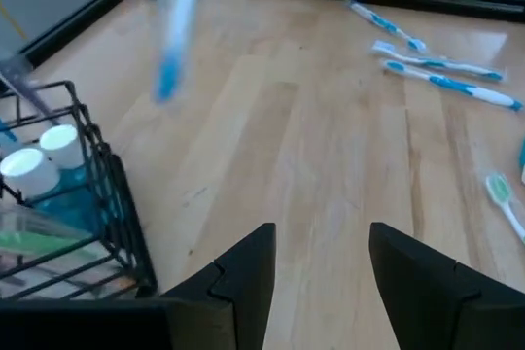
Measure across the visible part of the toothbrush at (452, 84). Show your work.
Actual span ≈ 19.3 cm
Endpoints: (380, 61), (522, 106)
Apparent span = √((522 - 380)² + (106 - 61)²) = 149 px
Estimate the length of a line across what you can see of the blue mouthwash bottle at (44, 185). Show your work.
Actual span ≈ 6.1 cm
Endpoints: (12, 154), (87, 228)
Apparent span = √((87 - 12)² + (228 - 154)²) = 105 px
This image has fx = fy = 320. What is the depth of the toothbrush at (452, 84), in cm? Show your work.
Depth = focal length × actual span / apparent span = 320 × 19.3 / 149 = 41.4 cm
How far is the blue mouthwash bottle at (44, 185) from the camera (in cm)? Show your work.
Depth = focal length × actual span / apparent span = 320 × 6.1 / 105 = 18.6 cm
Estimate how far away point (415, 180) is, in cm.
32.3
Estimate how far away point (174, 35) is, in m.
0.48
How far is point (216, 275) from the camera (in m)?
0.07
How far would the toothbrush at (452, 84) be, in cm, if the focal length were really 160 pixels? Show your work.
Depth = focal length × actual span / apparent span = 160 × 19.3 / 149 = 20.7 cm
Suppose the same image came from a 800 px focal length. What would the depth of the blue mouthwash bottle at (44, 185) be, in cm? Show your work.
Depth = focal length × actual span / apparent span = 800 × 6.1 / 105 = 46.5 cm
